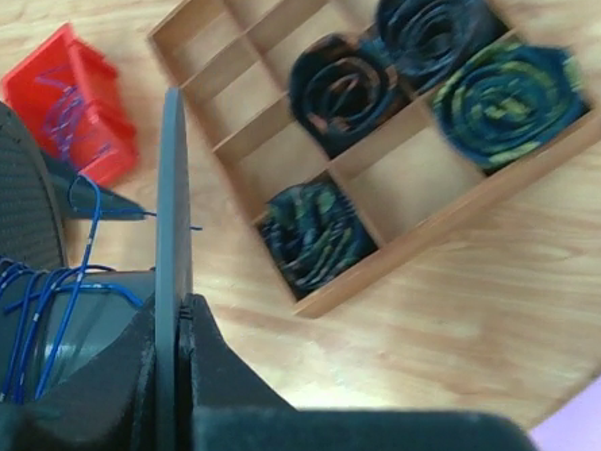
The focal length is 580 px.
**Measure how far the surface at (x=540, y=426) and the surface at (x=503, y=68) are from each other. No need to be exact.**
roughly 25 cm

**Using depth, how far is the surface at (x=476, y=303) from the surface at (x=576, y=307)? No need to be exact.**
roughly 6 cm

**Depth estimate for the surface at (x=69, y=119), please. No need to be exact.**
roughly 67 cm

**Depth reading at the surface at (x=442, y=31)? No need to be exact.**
roughly 50 cm

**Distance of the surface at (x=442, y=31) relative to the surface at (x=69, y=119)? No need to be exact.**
roughly 43 cm

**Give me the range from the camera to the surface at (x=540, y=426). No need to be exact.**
roughly 41 cm

